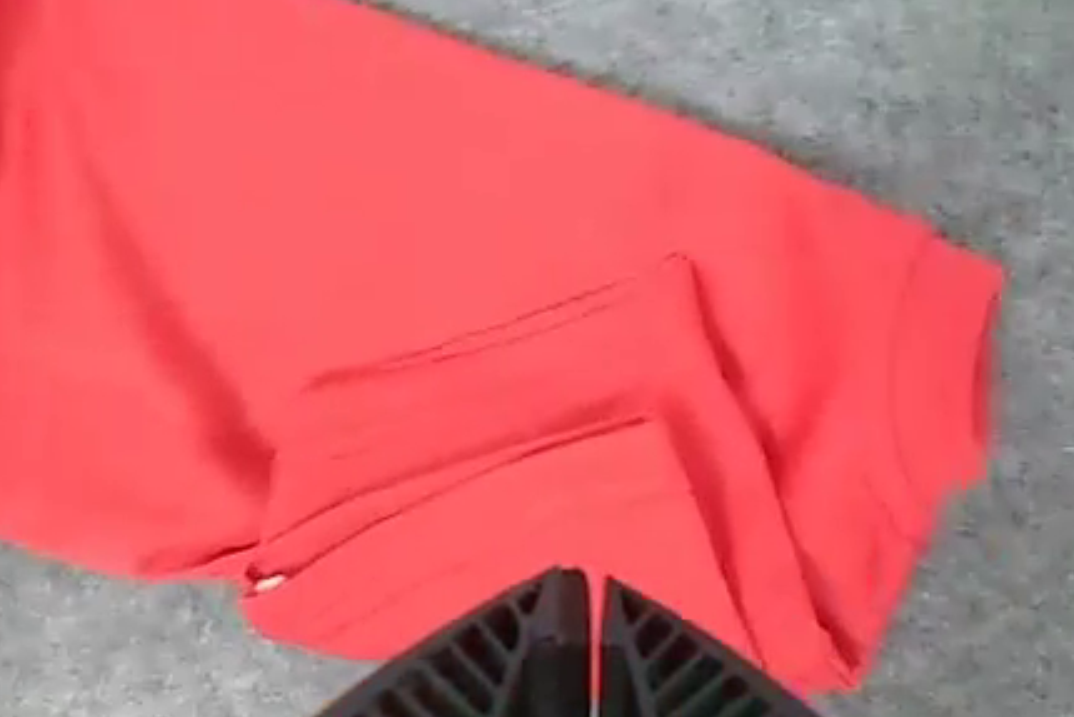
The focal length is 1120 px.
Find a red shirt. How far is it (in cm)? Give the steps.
Location: (261, 283)
Edges: (267, 634), (464, 44)
Span in pixels = √((464 − 267)² + (634 − 44)²) = 622 px
Real span ≈ 14.3 cm
Depth = focal length × real span ÷ span in pixels = 1120 × 14.3 ÷ 622 = 25.7 cm
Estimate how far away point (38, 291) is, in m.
0.27
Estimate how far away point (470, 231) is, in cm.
27.1
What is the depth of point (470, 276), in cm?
27.2
